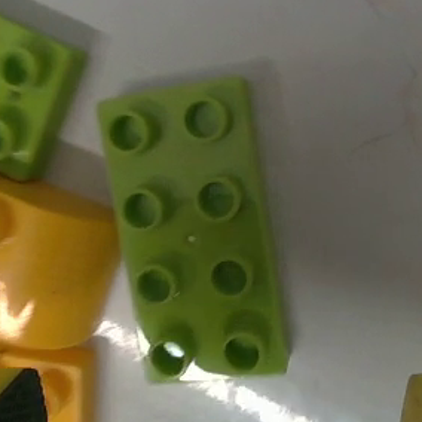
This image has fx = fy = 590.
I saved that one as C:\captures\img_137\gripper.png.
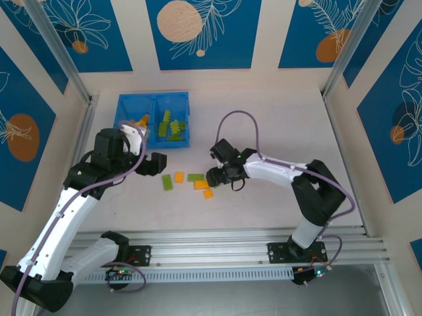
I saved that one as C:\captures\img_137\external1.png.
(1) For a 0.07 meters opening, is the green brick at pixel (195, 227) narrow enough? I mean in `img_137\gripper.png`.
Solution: Yes.
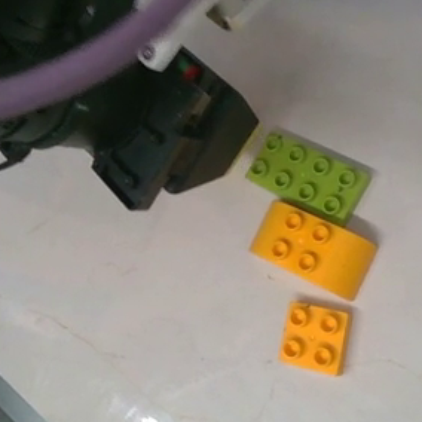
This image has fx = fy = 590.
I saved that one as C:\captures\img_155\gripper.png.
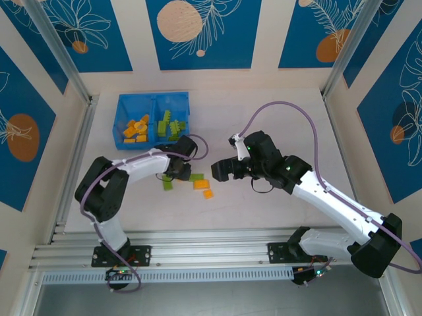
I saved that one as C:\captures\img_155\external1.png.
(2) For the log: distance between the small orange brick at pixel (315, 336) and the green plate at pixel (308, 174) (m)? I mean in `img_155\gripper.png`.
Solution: I'd say 0.086 meters.
